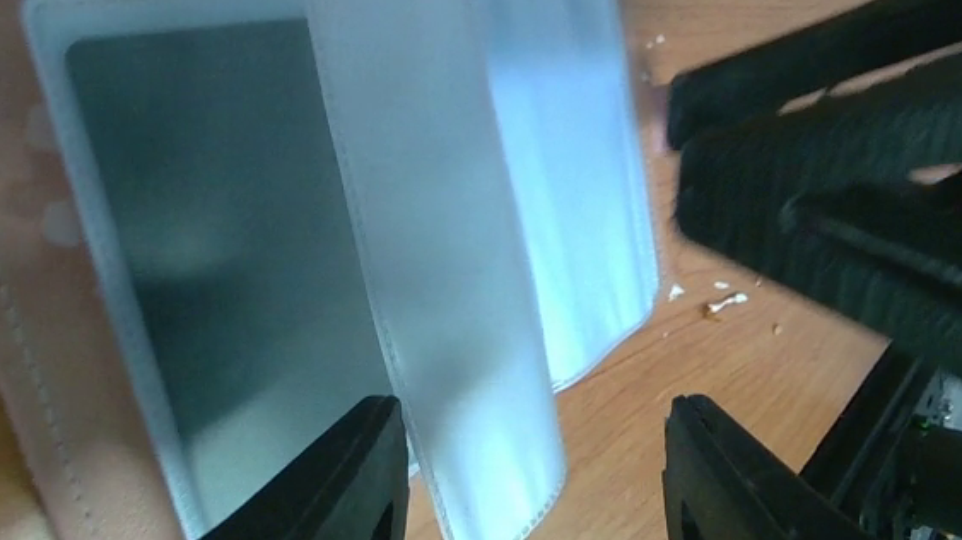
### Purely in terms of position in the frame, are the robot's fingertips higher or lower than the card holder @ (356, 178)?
Lower.

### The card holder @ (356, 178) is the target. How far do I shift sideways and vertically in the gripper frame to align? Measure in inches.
Left: 1.1in; up: 1.2in.

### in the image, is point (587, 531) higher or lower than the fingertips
Lower.

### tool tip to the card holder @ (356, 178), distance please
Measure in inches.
1.8in.

